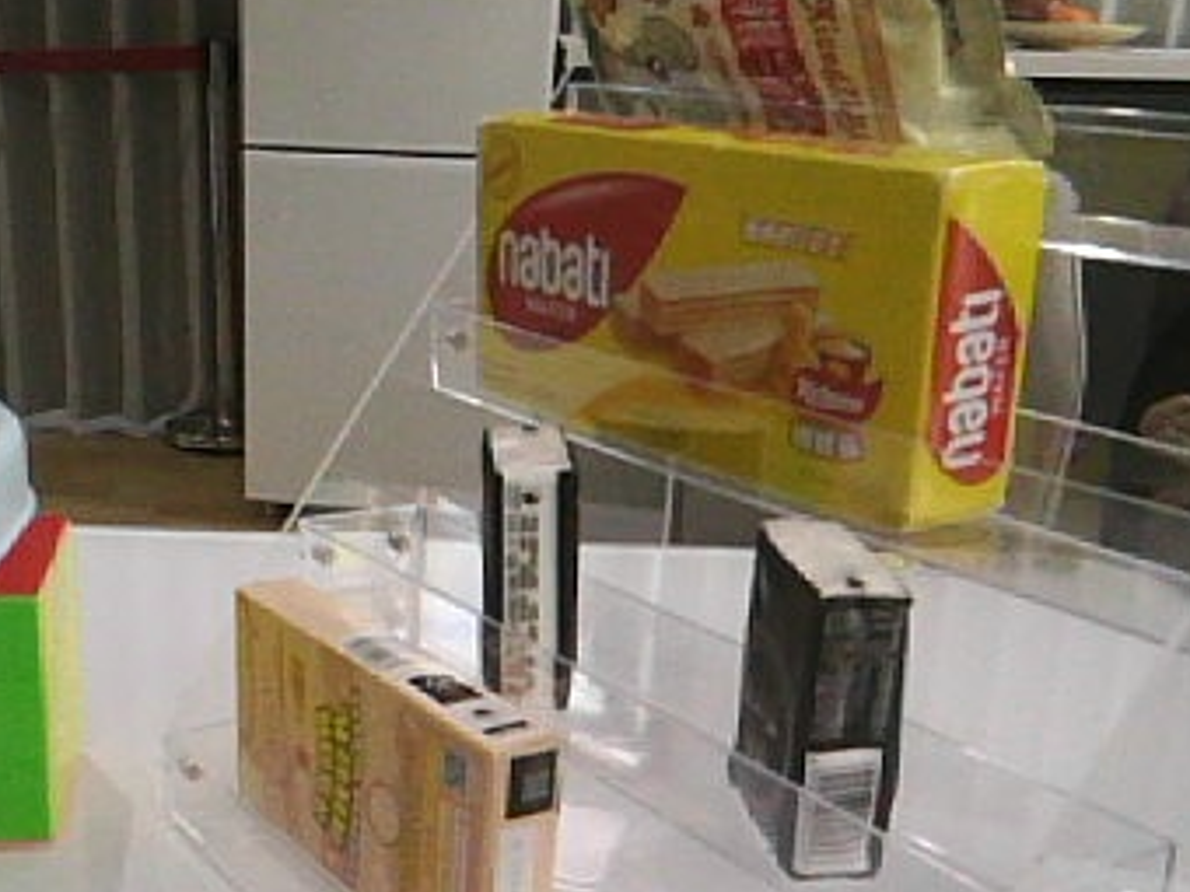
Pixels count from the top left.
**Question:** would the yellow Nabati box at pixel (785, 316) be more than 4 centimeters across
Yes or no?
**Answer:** yes

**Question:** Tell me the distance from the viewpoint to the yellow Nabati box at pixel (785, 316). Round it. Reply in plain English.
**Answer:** The depth of the yellow Nabati box at pixel (785, 316) is 47 centimeters.

